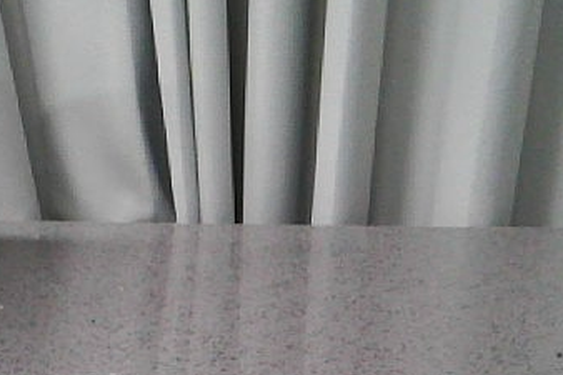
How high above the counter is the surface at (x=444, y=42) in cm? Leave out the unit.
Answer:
13.8
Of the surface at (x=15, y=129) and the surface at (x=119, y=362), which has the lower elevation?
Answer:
surface at (x=119, y=362)
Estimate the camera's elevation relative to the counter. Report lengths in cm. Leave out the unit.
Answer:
18.3
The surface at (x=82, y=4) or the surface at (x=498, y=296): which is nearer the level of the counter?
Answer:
surface at (x=498, y=296)
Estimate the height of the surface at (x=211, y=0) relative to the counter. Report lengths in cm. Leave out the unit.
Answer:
16.9
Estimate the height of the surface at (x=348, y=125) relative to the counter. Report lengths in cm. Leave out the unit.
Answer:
7.6
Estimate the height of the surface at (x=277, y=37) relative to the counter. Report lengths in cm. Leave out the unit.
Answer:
14.1
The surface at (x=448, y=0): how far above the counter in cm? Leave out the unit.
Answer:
16.8
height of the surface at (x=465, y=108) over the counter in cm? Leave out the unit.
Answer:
8.8
